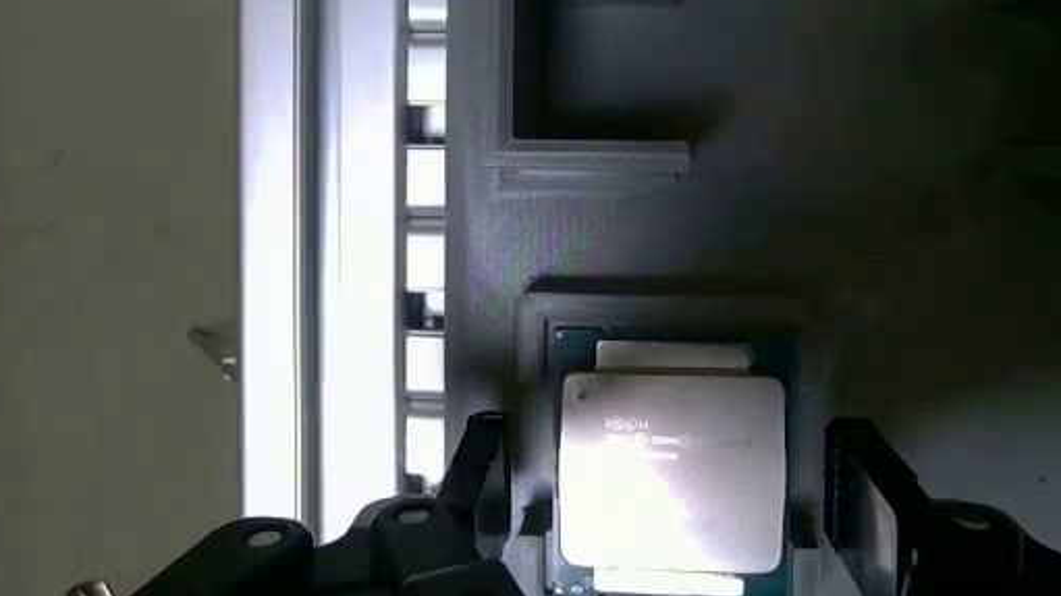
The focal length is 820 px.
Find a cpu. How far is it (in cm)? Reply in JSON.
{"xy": [667, 484], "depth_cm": 14.8}
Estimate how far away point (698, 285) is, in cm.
16.1
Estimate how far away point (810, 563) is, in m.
0.152
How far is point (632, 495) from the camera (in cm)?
14.9
